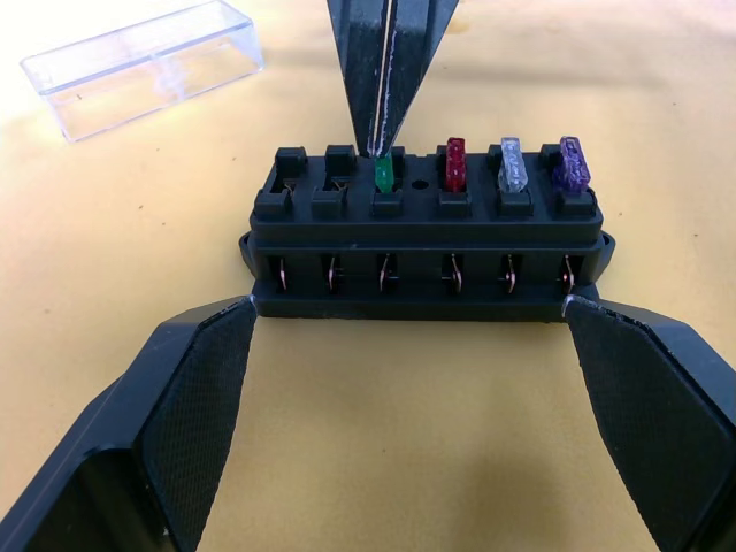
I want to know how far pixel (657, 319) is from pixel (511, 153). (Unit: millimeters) About 60 mm, straight-line.
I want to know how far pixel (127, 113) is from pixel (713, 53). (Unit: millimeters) About 278 mm, straight-line.
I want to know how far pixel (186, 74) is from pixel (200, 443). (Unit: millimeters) About 206 mm, straight-line.
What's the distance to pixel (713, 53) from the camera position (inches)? Close to 8.4 in.
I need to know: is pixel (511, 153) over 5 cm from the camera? Yes
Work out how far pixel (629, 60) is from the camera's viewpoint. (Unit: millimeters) It's about 214 mm away.
